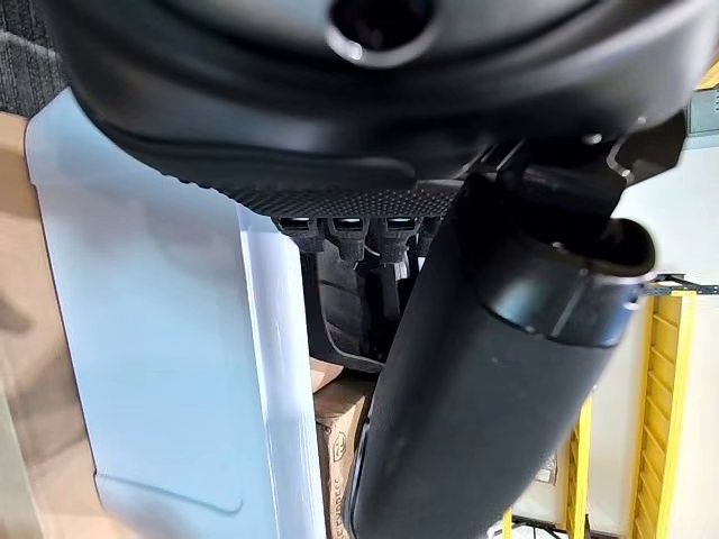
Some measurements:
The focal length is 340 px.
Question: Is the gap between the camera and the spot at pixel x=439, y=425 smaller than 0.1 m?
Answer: Yep.

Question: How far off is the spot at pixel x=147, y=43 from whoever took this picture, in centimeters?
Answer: 4.5 cm.

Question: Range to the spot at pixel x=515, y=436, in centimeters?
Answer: 7.7 cm.

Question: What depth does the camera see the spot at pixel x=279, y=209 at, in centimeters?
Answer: 10.2 cm.

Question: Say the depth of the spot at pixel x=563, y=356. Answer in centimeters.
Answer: 6.7 cm.

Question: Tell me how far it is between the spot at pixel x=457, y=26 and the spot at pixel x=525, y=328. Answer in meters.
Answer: 0.050 m.

